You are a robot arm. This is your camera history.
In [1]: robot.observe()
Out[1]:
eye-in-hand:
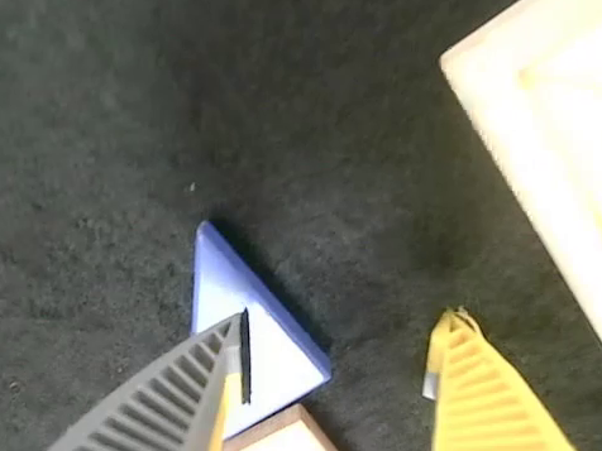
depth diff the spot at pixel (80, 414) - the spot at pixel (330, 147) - 1.0 inches
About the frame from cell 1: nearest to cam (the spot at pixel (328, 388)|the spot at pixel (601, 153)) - the spot at pixel (601, 153)
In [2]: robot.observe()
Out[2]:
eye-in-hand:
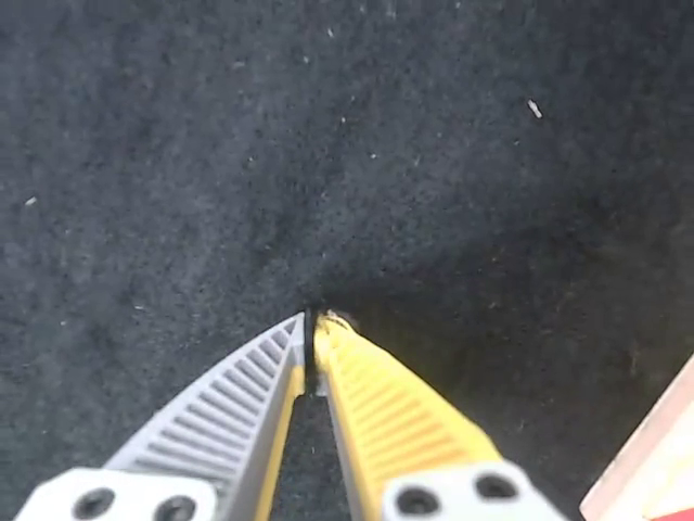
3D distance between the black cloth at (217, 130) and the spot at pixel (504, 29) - 2.6 inches
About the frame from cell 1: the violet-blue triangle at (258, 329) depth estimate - 5.2 inches
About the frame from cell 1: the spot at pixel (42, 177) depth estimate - 4.8 inches
